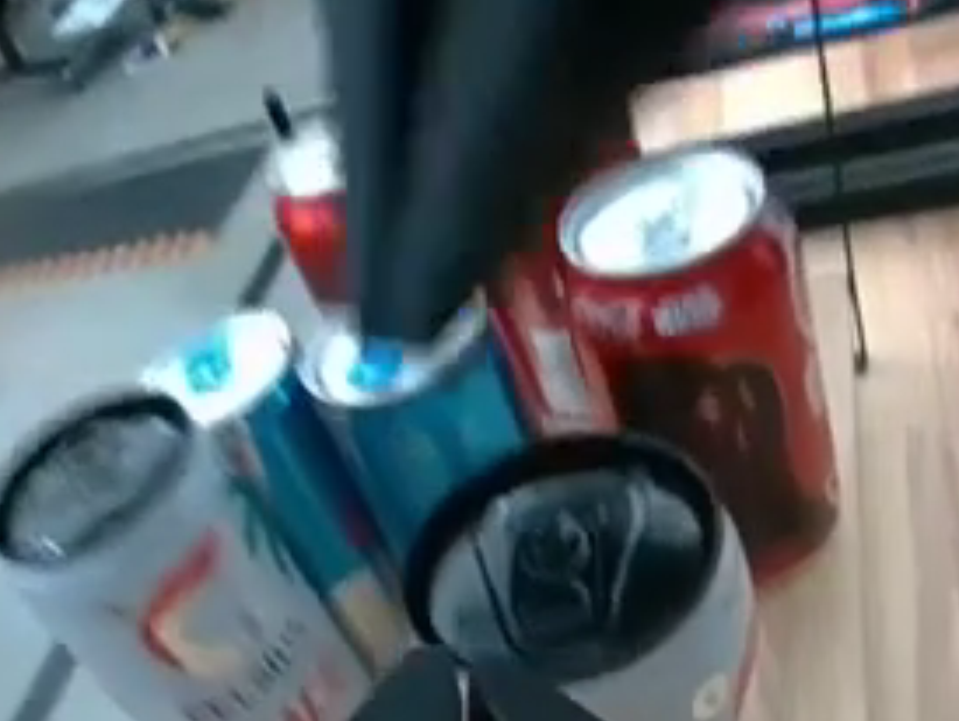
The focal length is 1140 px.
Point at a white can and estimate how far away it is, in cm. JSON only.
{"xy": [131, 537], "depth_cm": 24.0}
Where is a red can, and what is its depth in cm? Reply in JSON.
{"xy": [684, 278], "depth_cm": 28.2}
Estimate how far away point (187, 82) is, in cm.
362.0
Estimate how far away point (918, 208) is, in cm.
51.6
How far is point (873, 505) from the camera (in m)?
0.414
